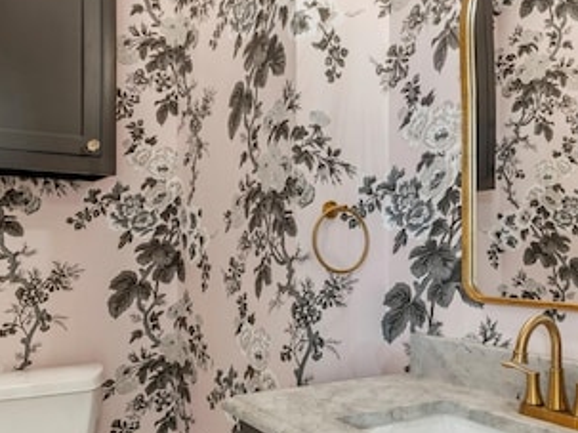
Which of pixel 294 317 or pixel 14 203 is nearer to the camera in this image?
pixel 294 317

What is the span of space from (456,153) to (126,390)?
1411 millimetres

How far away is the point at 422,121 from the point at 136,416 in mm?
1443

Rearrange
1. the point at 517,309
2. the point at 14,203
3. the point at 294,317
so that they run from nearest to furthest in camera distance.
1. the point at 517,309
2. the point at 294,317
3. the point at 14,203

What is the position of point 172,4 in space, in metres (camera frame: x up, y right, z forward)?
(0.78, -0.44, 2.20)

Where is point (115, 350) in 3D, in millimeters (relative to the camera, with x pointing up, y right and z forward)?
(-483, -630, 2029)

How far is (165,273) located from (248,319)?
22.5 inches

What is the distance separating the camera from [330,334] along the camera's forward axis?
145cm

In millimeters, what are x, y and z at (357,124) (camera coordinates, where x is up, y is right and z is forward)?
(236, 175, 1548)

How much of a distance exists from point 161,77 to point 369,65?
3.00 ft

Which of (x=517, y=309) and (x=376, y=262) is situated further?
(x=376, y=262)

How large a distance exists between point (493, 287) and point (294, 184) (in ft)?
1.76

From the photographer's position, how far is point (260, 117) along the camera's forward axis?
1.64 m

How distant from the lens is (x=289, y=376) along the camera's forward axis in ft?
4.94

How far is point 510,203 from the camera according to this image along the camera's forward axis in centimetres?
130

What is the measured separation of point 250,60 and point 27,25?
663mm

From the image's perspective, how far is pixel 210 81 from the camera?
1.95 meters

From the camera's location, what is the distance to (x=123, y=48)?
6.91 feet

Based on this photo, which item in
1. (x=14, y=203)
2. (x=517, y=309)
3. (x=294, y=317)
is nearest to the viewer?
(x=517, y=309)

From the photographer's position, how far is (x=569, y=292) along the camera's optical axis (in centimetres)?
118

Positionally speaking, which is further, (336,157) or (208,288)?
(208,288)

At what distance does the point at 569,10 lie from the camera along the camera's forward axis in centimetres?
122

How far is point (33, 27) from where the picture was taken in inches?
67.1
